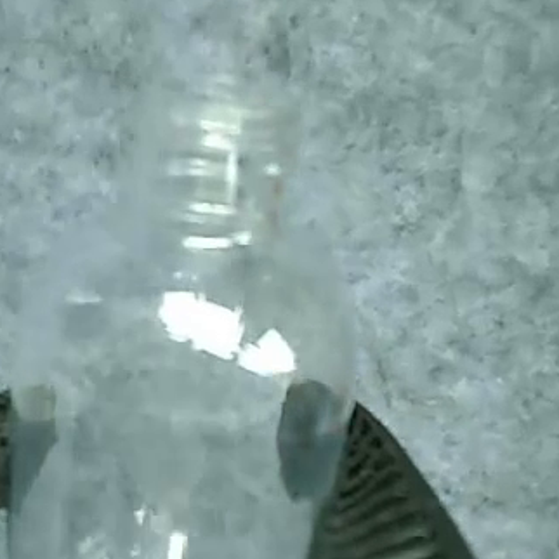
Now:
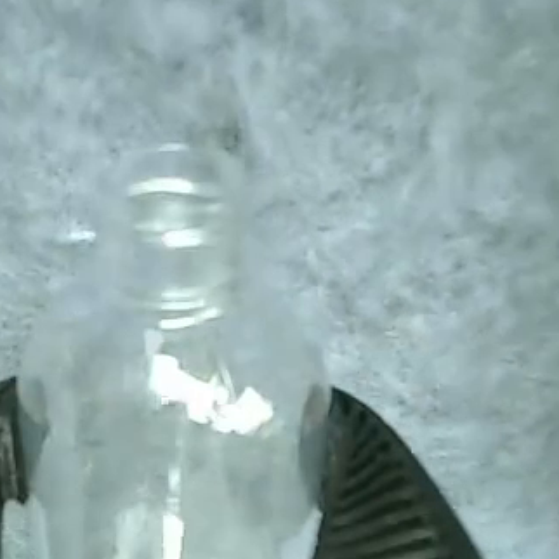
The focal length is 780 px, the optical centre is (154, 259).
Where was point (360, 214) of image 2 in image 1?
[393, 264]
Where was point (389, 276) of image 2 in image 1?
[427, 335]
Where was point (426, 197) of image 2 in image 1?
[462, 245]
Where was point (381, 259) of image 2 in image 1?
[417, 317]
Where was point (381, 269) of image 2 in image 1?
[417, 329]
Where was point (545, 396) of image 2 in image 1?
out of view
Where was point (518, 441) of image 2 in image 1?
out of view
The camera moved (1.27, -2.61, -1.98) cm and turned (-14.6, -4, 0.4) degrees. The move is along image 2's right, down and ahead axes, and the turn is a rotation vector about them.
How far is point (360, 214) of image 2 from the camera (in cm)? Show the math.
In image 1: (393, 264)
Lens distortion: small
Corrected for the turn = (393, 264) rotated by (14.6, 4, -0.4) degrees = (462, 57)
Shift in y = 57 - 214 = -157 px
Pixels from centre = 57 - 259 = -202 px
Depth = (focal length * move down - pixels from centre * move ahead) / shift = (780 * (-2.61) - (-202) * (-1.98)) / (-157) = (-2035.8 - 399.96) / (-157) = -2435.76 / (-157) = 15.5 cm
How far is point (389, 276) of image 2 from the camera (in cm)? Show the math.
In image 1: (427, 335)
Lens distortion: small
Corrected for the turn = (427, 335) rotated by (14.6, 4, -0.4) degrees = (492, 132)
Shift in y = 132 - 276 = -144 px
Pixels from centre = 132 - 259 = -127 px
Depth = (focal length * move down - pixels from centre * move ahead) / shift = (780 * (-2.61) - (-127) * (-1.98)) / (-144) = (-2035.8 - 251.46) / (-144) = -2287.26 / (-144) = 15.9 cm
